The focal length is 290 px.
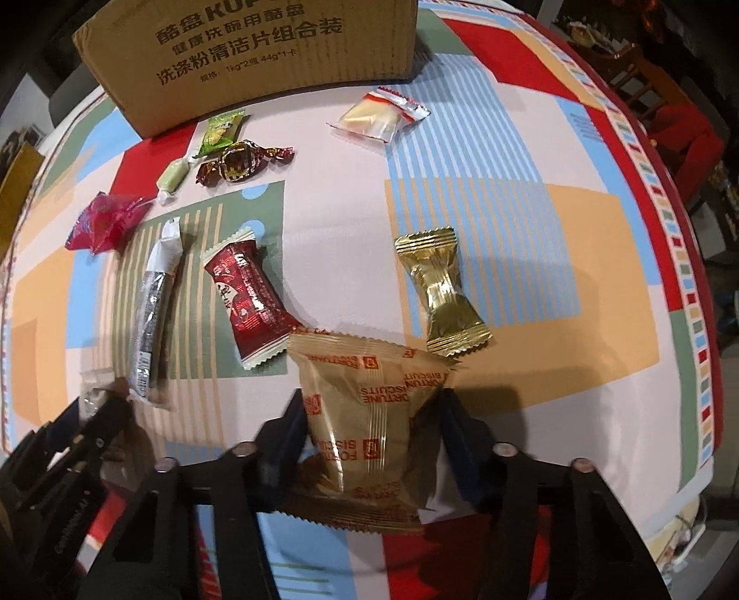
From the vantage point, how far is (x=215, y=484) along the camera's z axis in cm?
5.7

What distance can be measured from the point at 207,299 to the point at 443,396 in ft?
0.410

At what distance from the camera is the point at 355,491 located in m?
0.082

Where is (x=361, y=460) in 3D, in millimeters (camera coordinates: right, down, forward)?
(-4, 46, 84)

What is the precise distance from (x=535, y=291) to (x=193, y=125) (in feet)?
0.901

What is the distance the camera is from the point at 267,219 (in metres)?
0.139

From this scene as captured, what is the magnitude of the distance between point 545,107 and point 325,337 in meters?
0.254

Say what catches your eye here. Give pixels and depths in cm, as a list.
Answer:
- gold twist candy [441,291]: 12.2 cm
- red wrapped snack [247,296]: 11.3 cm
- brown foil candy [240,162]: 13.4 cm
- pale yellow wafer packet [377,118]: 13.9 cm
- tan fortune biscuit bag [370,416]: 8.9 cm

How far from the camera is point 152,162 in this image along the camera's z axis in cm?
15.3

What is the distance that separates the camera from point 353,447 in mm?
85

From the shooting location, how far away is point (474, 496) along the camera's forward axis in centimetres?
6.8

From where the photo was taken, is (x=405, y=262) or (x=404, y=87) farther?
(x=404, y=87)

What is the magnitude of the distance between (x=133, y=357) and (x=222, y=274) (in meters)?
0.075

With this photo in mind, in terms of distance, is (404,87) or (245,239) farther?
(404,87)

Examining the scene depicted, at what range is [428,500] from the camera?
112 mm

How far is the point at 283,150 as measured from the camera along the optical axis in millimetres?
140

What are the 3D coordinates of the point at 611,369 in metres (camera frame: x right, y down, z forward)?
(0.140, 0.030, 0.123)

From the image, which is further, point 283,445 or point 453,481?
point 453,481
